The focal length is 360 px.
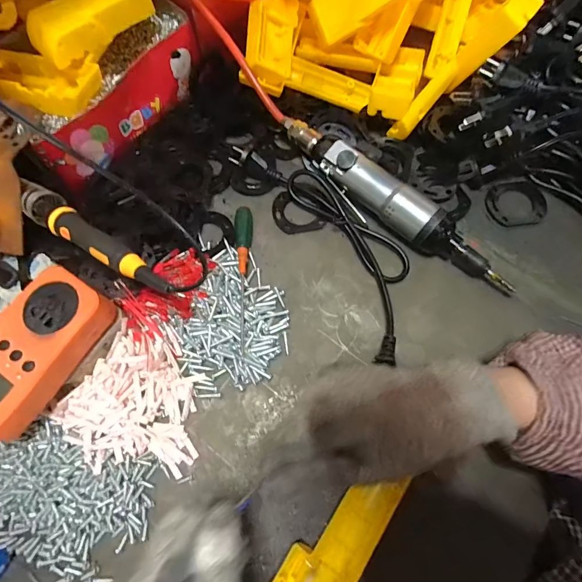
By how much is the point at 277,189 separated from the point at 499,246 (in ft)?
0.758

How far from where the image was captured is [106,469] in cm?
29.2

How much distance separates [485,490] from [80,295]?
13.77 inches

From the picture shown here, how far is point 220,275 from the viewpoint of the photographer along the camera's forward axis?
13.63 inches

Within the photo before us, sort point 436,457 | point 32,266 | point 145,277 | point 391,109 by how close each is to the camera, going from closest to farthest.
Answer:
point 436,457
point 145,277
point 32,266
point 391,109

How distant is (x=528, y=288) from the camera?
0.340 m

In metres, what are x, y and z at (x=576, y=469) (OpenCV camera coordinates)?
(0.180, 0.112, 0.228)

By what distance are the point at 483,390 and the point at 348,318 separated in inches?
5.46

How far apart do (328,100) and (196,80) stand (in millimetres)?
147

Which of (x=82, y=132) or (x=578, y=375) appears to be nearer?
(x=578, y=375)

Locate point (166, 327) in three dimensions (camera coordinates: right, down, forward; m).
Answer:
(-0.112, 0.033, 0.327)

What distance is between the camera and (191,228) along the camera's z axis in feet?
1.201

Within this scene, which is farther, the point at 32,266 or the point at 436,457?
the point at 32,266

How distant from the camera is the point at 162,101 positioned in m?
0.385

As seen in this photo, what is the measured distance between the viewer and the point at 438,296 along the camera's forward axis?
34.6 cm

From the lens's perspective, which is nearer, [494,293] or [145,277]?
[145,277]

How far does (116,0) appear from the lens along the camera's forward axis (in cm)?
34.1

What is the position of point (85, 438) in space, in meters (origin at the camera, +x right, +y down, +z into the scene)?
(-0.167, 0.120, 0.298)

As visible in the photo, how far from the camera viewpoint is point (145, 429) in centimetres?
30.3

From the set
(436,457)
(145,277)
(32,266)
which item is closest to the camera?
(436,457)

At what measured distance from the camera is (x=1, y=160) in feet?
0.988

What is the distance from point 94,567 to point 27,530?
0.061 meters

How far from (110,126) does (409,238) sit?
1.010 feet
